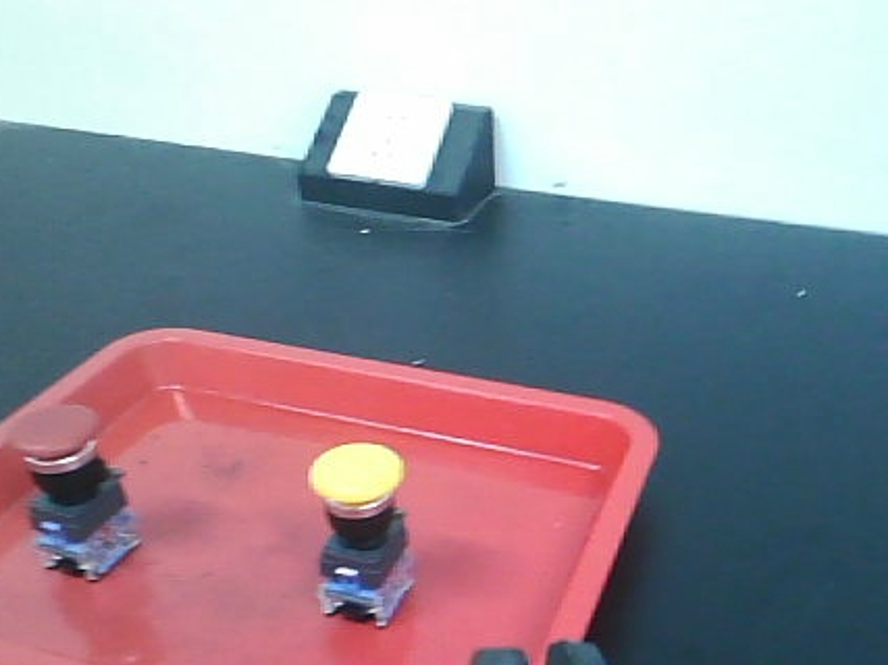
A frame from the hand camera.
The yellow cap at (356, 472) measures 4 cm across.
